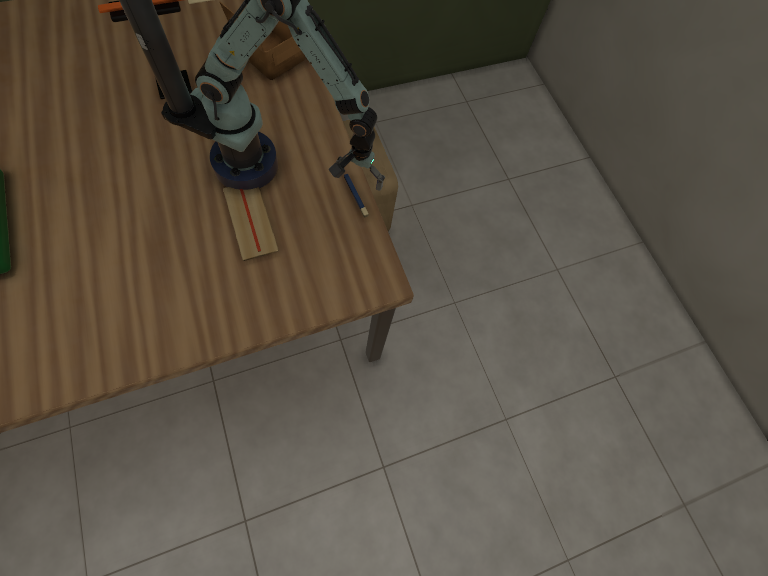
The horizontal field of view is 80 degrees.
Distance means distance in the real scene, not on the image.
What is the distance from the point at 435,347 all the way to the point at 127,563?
1273 mm

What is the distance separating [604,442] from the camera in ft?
5.715

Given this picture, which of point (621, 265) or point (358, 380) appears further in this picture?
point (621, 265)

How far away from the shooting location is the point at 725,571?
5.266ft

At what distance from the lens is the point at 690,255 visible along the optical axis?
1885mm

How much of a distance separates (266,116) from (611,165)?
1.648m

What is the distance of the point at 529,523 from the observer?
5.291 feet

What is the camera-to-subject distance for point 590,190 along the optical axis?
219.4 centimetres

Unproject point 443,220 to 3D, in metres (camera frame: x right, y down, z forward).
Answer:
(0.269, -0.305, 2.062)

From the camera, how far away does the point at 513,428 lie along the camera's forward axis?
68.28 inches

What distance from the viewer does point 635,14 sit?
1804mm

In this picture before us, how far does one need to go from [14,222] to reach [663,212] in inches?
89.18

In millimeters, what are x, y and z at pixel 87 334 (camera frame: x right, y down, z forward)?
(-668, 105, 1028)

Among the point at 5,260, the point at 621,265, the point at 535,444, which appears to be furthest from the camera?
the point at 621,265

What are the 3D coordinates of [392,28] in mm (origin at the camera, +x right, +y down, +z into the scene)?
(38, -1156, 2032)

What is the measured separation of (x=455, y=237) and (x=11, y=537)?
192.1 centimetres

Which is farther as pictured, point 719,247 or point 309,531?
point 719,247

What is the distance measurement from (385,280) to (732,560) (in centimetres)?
165.3

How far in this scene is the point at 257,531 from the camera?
153.5cm

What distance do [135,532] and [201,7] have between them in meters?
1.715

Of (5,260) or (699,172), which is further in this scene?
(699,172)

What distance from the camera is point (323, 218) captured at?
1.191 meters

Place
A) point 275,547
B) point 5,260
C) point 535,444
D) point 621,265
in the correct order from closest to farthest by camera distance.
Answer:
point 5,260 → point 275,547 → point 535,444 → point 621,265
